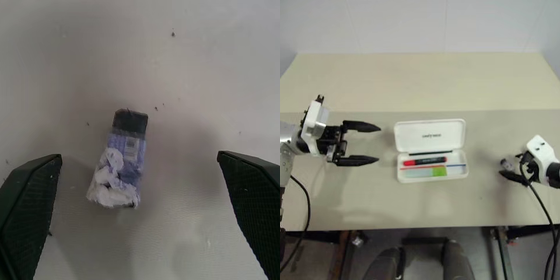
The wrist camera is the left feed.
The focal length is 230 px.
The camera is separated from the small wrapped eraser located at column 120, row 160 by 9.2 centimeters.
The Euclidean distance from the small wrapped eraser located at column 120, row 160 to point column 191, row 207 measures 4.1 centimeters.
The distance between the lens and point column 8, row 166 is 9.5 centimeters.
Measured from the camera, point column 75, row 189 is 9.8 centimeters away.
